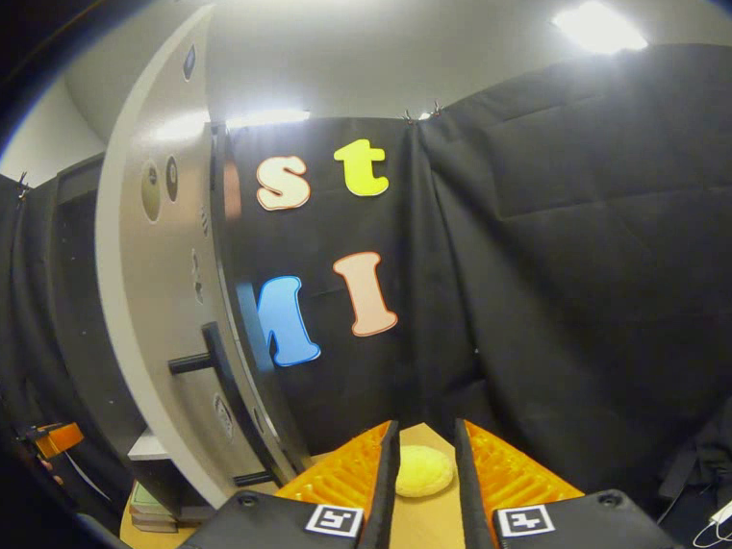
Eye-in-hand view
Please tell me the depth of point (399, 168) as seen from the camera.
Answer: 111.4cm from the camera.
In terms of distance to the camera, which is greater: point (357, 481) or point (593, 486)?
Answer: That would be point (593, 486).
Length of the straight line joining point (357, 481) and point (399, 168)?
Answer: 117.2cm
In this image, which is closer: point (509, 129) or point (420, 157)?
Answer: point (509, 129)
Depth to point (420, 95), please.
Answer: It's roughly 108.0cm from the lens.
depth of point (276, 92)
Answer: I'd say 98.0cm.
